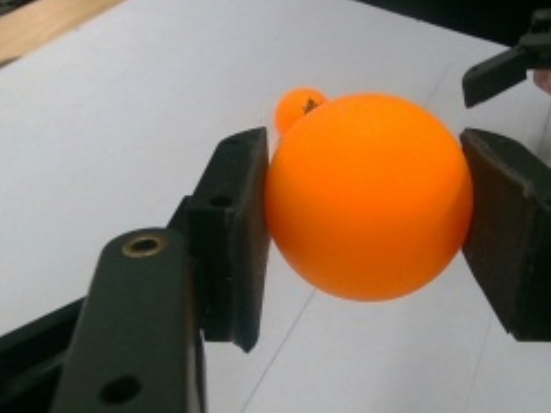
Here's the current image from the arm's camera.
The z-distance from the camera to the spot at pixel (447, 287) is 262 millimeters.
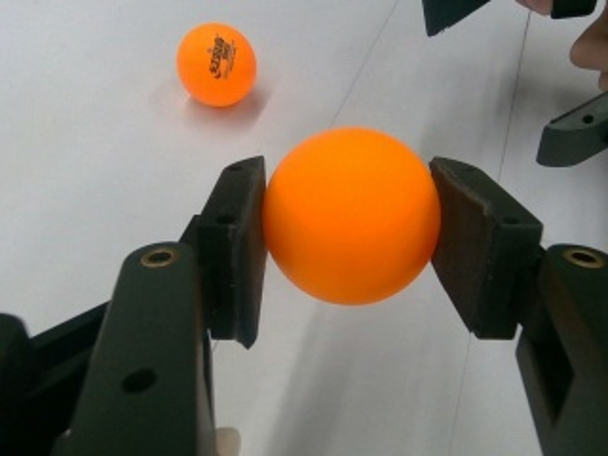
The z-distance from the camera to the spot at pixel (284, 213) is 77 millimeters.
